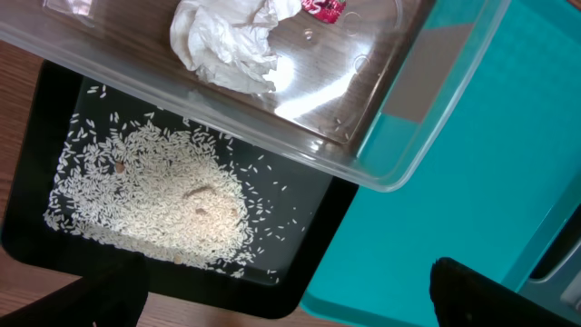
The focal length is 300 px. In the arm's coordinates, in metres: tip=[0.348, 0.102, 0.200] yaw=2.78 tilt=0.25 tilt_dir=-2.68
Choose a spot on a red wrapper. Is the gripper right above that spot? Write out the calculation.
Red wrapper: pixel (321, 13)
Going straight down, the gripper lands at: (255, 143)
Offset right in the image ≈ 0.060 m
Offset up in the image ≈ 0.118 m
Image right, in the arm's axes = (cos(yaw), sin(yaw)) = (cos(2.78), sin(2.78)) = (-0.935, 0.354)
Image up, in the arm's axes = (-sin(yaw), cos(yaw)) = (-0.354, -0.935)
Move = offset right × image right + offset up × image up = 0.060 × (-0.935, 0.354) + 0.118 × (-0.354, -0.935) = (-0.098, -0.089) m
Target = tip + move = (0.348, 0.102) + (-0.098, -0.089) = (0.250, 0.013) m
Length of the move = √((-0.098)² + (-0.089)²) = 0.132 m
Lined up (within 0.02 m)? 0.132 ≥ 0.02, so no
